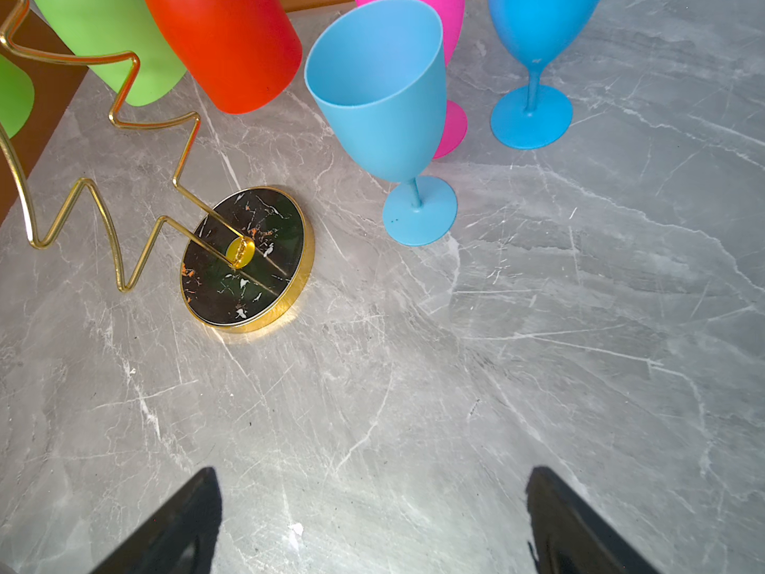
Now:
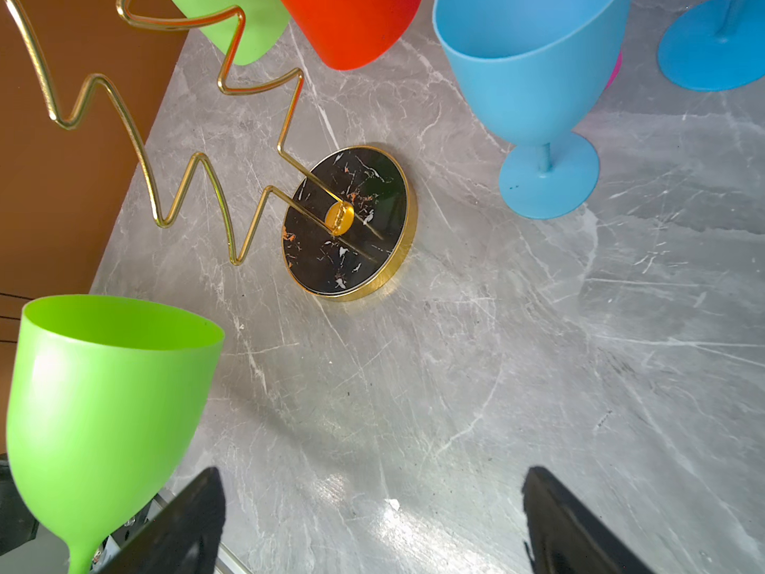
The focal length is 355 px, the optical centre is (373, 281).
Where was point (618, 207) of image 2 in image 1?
[472, 234]
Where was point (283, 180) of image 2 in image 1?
[184, 220]
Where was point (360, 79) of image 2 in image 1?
[262, 131]
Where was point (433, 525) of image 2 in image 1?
[336, 540]
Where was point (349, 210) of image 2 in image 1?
[250, 244]
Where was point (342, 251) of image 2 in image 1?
[243, 283]
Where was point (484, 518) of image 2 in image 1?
[382, 521]
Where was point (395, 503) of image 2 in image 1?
[298, 527]
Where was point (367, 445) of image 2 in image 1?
[270, 473]
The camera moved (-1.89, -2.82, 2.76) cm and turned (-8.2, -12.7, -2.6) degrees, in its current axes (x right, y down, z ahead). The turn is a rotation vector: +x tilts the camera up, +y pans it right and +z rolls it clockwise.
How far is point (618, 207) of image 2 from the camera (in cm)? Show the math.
Same point in image 1: (472, 234)
Lens distortion: small
Corrected for the turn = (472, 234) rotated by (8.2, 12.7, 2.6) degrees = (573, 181)
Disparity in x = 573 - 618 = -45 px
Pixels from centre = 573 - 373 = 200 px
Depth = (focal length × move right - pixels from centre × move ahead) / disparity = (355 × (-1.89) - 200 × 2.76) / (-45) = (-670.95 - 552) / (-45) = -1222.95 / (-45) = 27.2 cm
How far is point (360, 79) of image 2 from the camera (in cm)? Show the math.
Same point in image 1: (262, 131)
Lens distortion: small, but non-square pixels can throw off triangulation
Estimated depth ≈ 42.9 cm
